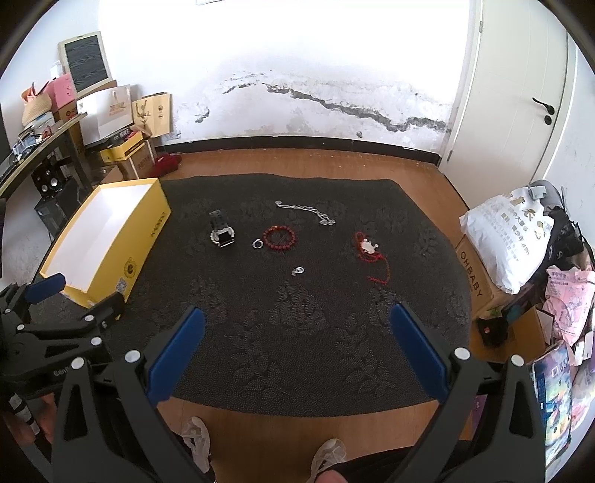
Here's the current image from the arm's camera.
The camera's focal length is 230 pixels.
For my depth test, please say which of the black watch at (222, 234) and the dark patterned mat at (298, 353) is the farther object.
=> the black watch
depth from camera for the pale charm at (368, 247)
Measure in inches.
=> It's 17.6 inches away.
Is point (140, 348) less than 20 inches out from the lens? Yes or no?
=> Yes.
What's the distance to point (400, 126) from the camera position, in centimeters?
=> Depth: 148.7 centimeters.
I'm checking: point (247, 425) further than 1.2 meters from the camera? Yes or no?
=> No.
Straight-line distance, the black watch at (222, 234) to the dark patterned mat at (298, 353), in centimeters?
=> About 25.0 centimeters, straight-line.
